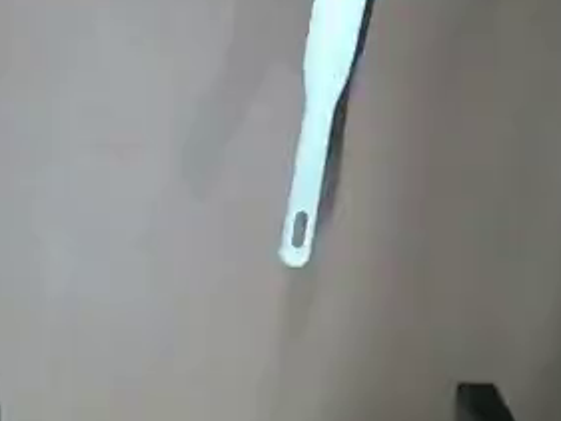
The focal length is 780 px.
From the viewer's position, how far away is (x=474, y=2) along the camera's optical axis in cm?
62.0

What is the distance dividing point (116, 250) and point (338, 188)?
0.658 feet

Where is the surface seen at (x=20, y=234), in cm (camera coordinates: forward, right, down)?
(67.8, -22.7, 2.0)

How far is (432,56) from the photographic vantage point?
0.63m

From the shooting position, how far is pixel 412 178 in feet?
2.17

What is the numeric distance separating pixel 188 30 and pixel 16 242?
0.24m

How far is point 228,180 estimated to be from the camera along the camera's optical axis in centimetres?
66.4

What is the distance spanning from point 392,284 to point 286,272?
0.306 feet

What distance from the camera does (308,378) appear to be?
0.71 metres

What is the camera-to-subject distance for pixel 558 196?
2.185ft

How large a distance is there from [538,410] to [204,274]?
328 mm

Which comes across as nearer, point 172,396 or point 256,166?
point 256,166

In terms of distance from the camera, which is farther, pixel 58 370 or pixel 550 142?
pixel 58 370

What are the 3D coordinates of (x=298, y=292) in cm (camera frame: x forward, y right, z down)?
(69.2, 1.6, 7.1)

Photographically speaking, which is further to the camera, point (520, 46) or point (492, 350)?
point (492, 350)

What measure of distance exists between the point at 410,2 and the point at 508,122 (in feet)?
0.43

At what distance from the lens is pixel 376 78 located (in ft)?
2.10

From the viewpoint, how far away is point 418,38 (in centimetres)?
62.9

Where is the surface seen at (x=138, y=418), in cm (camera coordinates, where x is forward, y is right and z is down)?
(72.7, -13.0, 18.9)

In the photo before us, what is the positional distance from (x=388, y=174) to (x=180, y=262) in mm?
196

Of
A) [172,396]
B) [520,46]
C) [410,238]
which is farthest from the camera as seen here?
[172,396]

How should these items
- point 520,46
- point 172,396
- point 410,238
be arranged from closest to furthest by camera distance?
point 520,46
point 410,238
point 172,396

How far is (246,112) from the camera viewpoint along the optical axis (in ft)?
2.12
